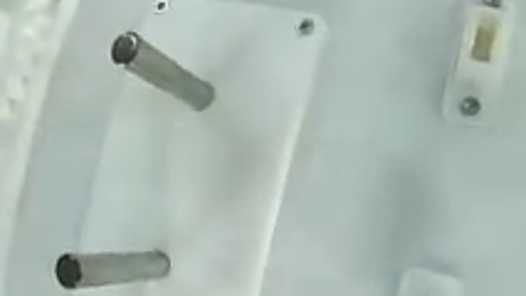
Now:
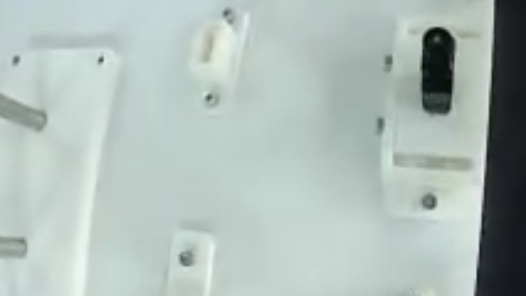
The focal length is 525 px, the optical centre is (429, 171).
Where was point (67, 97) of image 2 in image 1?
[247, 69]
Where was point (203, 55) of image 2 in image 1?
[478, 50]
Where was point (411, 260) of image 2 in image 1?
out of view
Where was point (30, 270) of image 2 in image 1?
[173, 292]
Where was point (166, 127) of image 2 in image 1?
[398, 131]
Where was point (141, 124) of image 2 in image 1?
[360, 122]
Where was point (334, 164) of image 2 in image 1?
out of view
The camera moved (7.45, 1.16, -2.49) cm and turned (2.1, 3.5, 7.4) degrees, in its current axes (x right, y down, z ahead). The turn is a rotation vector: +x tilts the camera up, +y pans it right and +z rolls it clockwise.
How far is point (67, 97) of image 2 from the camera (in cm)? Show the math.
Same point in image 1: (247, 69)
Lens distortion: too large to triangulate
Depth by eye ≈ 16.4 cm
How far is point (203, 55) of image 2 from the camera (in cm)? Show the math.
Same point in image 1: (478, 50)
Lens distortion: too large to triangulate
Depth by eye ≈ 15.9 cm
